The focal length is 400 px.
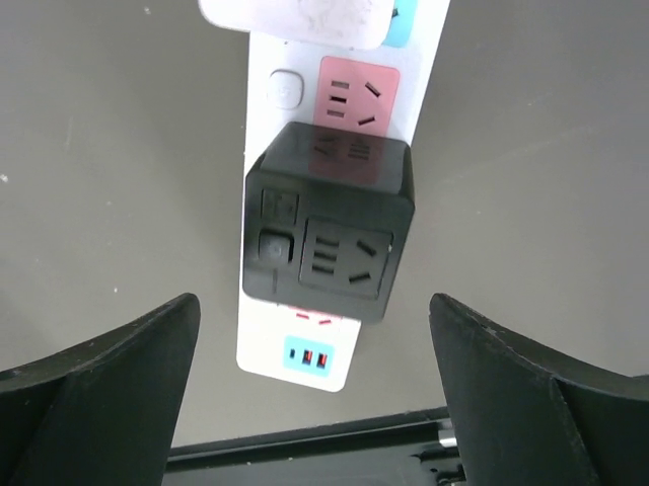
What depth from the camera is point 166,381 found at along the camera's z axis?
116mm

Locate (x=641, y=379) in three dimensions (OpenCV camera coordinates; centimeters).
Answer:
(21.0, 8.8, 26.1)

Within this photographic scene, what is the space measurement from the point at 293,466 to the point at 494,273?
292mm

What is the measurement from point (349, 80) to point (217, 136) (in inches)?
3.67

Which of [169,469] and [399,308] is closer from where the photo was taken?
[399,308]

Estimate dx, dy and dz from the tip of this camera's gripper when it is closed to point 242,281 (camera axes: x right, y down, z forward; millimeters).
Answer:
(-29, -6, 10)

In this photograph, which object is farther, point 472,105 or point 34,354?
point 34,354

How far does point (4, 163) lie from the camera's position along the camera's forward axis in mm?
266

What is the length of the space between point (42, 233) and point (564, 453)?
0.342m

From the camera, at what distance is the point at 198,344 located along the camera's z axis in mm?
329

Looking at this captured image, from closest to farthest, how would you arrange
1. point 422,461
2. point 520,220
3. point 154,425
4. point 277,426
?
point 154,425
point 520,220
point 422,461
point 277,426

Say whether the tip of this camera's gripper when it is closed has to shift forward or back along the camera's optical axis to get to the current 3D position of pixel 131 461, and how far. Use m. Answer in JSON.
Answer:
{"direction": "back", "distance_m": 0.054}

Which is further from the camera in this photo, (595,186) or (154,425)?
(595,186)

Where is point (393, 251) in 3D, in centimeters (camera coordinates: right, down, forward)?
(2.5, 0.2, 14.2)

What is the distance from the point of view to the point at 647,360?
0.254 metres

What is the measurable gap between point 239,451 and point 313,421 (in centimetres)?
11.9

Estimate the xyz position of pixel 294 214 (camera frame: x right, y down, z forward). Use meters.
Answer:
(-0.010, -0.011, 0.140)

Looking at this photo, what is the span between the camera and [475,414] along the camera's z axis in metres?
0.106

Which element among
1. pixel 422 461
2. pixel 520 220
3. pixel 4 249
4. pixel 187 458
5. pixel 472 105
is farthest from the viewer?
pixel 187 458

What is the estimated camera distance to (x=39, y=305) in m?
0.340

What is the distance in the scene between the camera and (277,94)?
0.587 ft

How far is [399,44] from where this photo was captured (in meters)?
0.157

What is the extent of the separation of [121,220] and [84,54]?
0.105m

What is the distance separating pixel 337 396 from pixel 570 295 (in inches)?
7.56

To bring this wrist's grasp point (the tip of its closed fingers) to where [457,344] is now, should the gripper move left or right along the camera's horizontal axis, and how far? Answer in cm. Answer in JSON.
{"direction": "right", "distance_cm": 4.4}

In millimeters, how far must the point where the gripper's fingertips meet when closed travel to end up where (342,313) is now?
18

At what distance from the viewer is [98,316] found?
1.094 feet
